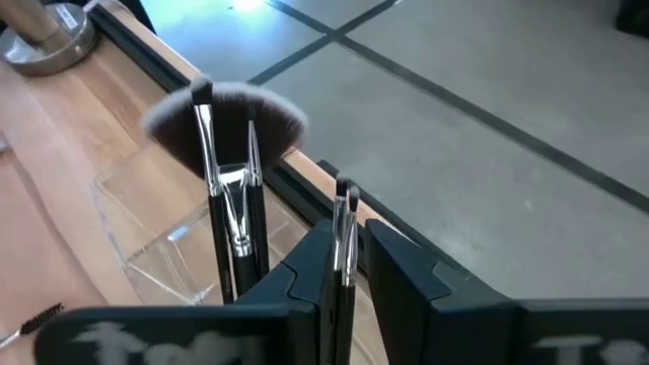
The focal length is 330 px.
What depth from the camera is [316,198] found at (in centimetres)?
23.6

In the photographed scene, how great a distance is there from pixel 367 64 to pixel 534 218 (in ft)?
3.36

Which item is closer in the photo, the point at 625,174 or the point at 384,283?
the point at 384,283

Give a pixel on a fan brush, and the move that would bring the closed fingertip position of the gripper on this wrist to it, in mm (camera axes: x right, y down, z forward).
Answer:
[225,128], offset (-53, -41, 37)

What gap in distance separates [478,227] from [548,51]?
1153mm

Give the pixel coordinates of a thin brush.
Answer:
(345, 228)

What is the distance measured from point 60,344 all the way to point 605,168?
166.9 centimetres

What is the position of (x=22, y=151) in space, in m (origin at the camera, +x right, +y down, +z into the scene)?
(-0.265, -0.025, 0.289)

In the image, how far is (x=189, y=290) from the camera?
0.706 feet

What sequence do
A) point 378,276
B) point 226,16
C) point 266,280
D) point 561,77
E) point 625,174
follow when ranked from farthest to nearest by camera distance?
point 226,16 → point 561,77 → point 625,174 → point 378,276 → point 266,280

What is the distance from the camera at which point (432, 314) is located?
0.197ft

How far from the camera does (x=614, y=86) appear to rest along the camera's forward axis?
1.51m

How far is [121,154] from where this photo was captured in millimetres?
282

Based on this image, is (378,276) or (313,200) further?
(313,200)

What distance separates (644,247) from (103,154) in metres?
1.51

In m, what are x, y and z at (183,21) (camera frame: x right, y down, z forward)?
(-0.831, -0.943, 1.951)

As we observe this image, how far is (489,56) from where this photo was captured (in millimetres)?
1666

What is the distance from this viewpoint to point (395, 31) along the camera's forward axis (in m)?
1.81

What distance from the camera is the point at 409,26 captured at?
1.84 metres
